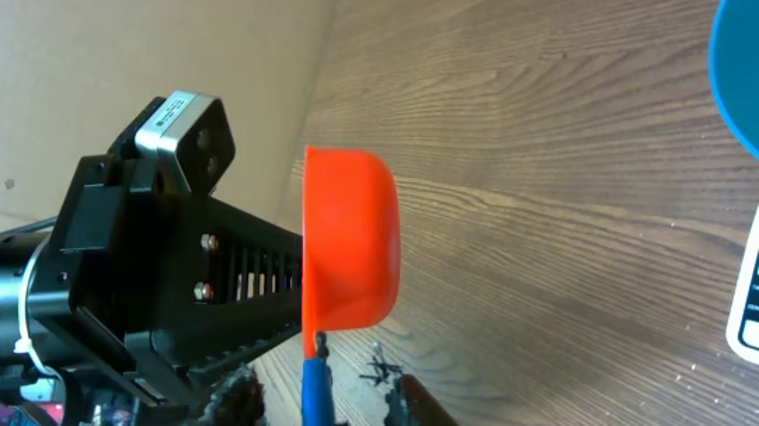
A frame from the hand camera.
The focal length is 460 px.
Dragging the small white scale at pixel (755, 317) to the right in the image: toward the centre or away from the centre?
Away from the centre.
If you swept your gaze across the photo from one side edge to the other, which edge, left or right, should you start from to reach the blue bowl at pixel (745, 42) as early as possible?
Right.
